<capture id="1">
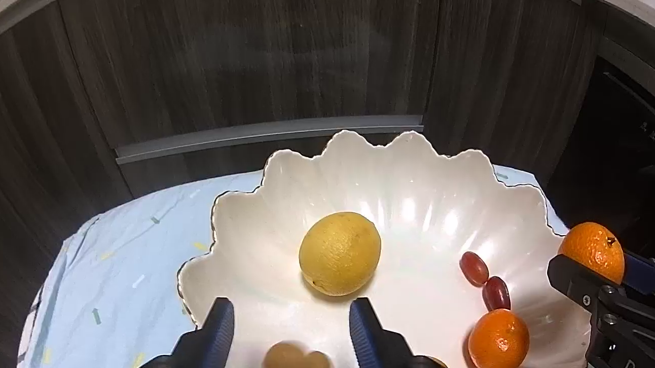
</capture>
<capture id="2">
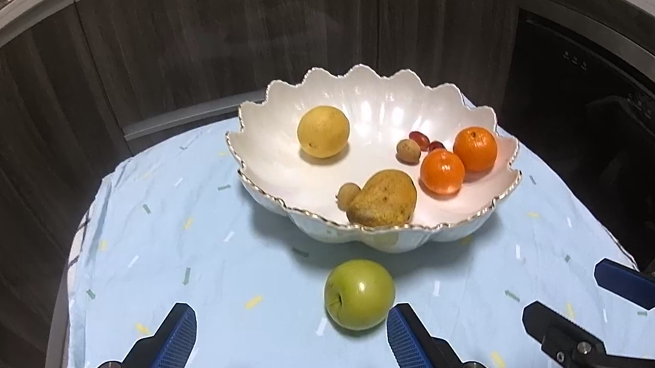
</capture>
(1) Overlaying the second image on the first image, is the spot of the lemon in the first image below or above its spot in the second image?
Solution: below
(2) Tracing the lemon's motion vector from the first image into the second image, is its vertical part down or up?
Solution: up
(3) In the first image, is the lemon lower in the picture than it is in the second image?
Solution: yes
